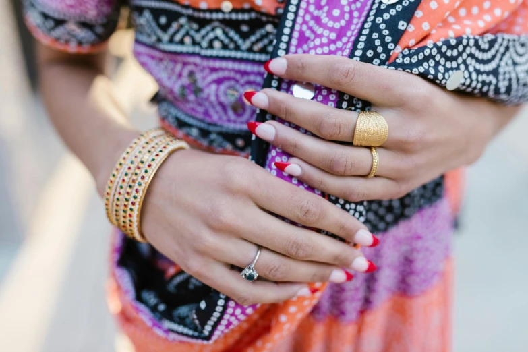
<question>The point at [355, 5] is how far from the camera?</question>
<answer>Roughly 30.3 cm.</answer>
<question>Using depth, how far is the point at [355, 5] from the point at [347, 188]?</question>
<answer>Roughly 10.0 cm.</answer>
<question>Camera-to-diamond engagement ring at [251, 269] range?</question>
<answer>Roughly 30.7 cm.</answer>
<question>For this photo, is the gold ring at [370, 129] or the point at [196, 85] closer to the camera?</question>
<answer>The gold ring at [370, 129].</answer>
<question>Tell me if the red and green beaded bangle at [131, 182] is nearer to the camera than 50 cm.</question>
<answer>Yes.</answer>
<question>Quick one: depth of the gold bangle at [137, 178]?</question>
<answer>Roughly 32.4 cm.</answer>
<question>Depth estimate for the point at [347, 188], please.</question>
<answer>Roughly 30.3 cm.</answer>
